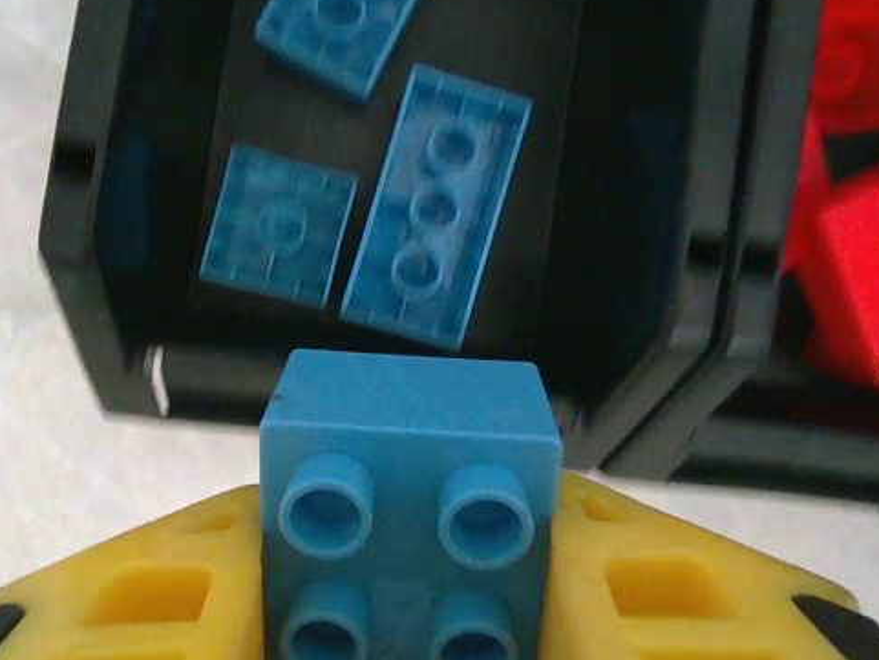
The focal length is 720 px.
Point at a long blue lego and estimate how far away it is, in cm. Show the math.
Position in the image: (455, 141)
Opposite edges: (399, 333), (474, 83)
Apparent size = √((474 − 399)² + (333 − 83)²) = 261 px
True size ≈ 6.5 cm
Depth = focal length × true size ÷ apparent size = 720 × 6.5 ÷ 261 = 17.9 cm
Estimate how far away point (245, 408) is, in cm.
16.8
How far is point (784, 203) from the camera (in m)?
0.13
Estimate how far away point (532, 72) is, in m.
0.20
